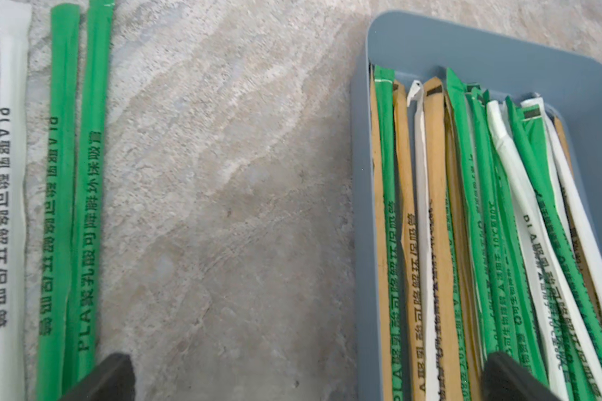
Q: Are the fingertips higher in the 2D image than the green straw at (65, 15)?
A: no
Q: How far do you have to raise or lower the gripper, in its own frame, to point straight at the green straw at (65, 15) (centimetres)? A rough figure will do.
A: 6 up
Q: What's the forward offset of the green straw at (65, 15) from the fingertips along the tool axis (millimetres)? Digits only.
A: 145
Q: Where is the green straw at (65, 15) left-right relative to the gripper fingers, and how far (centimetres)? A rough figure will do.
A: 13 left
